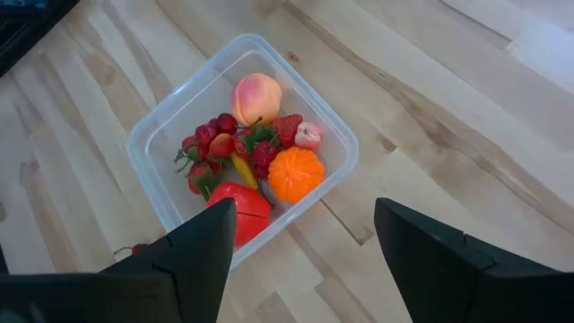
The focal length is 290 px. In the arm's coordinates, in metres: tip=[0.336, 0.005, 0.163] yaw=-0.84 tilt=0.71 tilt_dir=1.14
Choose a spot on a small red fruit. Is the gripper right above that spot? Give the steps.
Small red fruit: pixel (206, 131)
Spot straight below the gripper: (359, 230)
Gap right in the image ≈ -0.140 m
Gap up in the image ≈ 0.097 m
Image right, in the arm's axes = (cos(yaw), sin(yaw)) = (cos(-0.84), sin(-0.84)) = (0.667, -0.745)
Image up, in the arm's axes = (-sin(yaw), cos(yaw)) = (0.745, 0.667)
Move = gap right · image right + gap up · image up = -0.140 · (0.667, -0.745) + 0.097 · (0.745, 0.667) = (-0.021, 0.169) m
Goal = tip + move = (0.336, 0.005) + (-0.021, 0.169) = (0.315, 0.174) m
Distance to move = √((-0.021)² + 0.169²) = 0.170 m
Lined up (within 0.02 m)? 0.170 ≥ 0.02, so no
